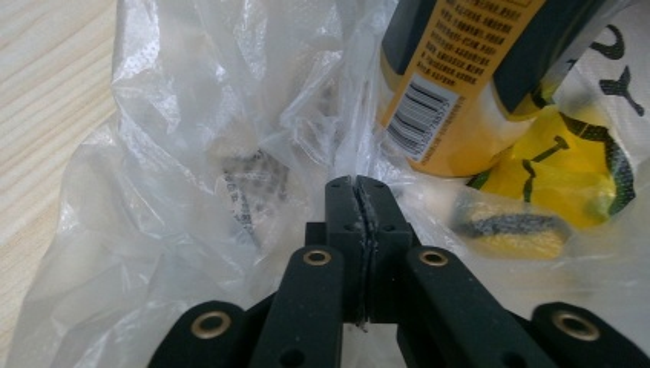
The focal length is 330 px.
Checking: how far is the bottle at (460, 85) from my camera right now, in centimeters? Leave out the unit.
8.9

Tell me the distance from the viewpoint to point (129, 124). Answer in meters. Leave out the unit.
0.114

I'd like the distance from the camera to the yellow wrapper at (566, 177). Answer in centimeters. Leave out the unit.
10.3

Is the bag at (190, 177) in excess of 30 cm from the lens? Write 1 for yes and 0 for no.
0

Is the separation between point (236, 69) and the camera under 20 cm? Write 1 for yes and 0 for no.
1

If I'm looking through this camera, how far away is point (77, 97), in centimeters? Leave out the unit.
13.6

